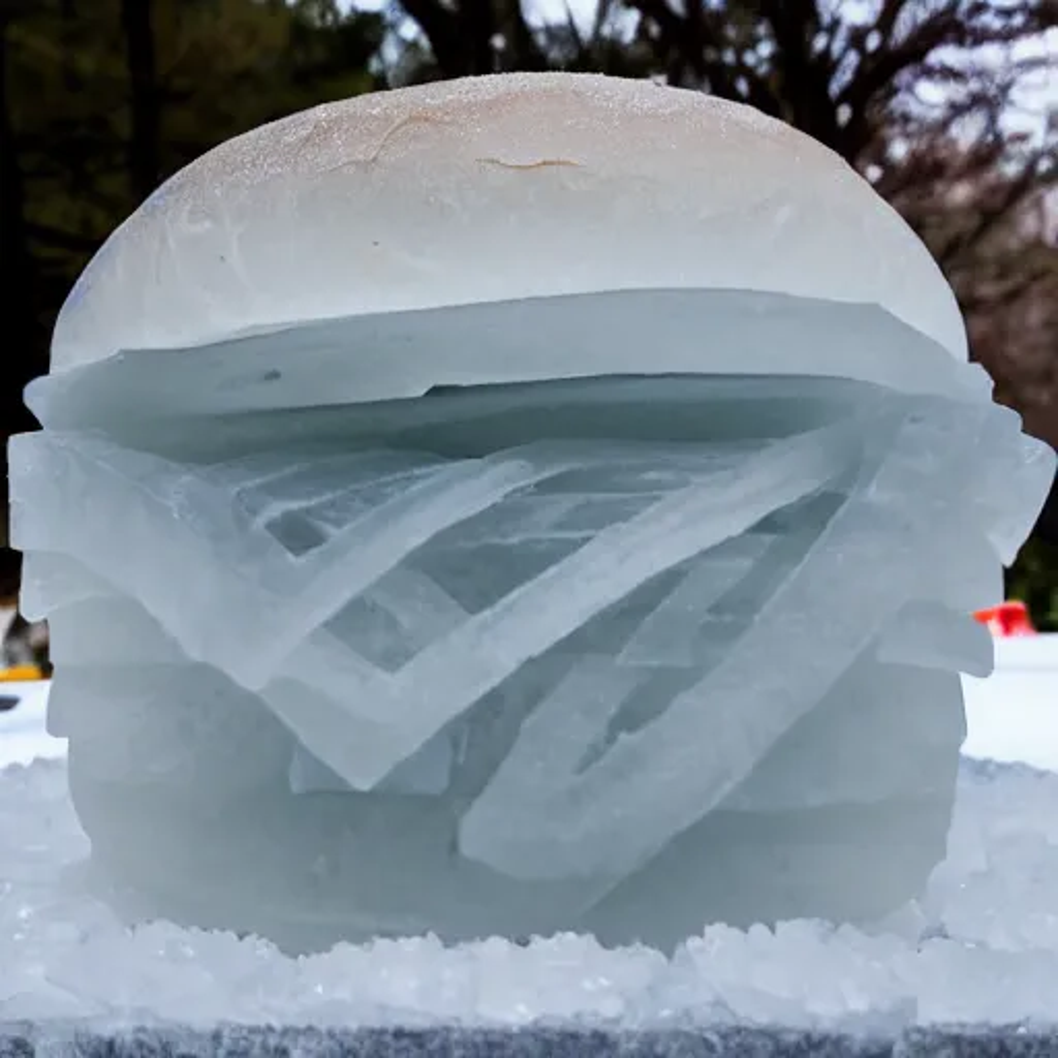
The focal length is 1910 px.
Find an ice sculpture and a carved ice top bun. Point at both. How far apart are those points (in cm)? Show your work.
Ice sculpture: at (515, 521), depth ≈ 110.3 cm
Carved ice top bun: at (499, 218), depth ≈ 105.2 cm
Offset in the image plane ≈ 16.7 cm
Depth offset = 110.3 - 105.2 = 5.1 cm
Total distance = √(offset in the image plane² + depth offset²) = √(16.7² + 5.1²) = 17.5 cm
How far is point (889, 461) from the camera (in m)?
1.114
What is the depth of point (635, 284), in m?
1.055
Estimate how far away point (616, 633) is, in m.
1.099
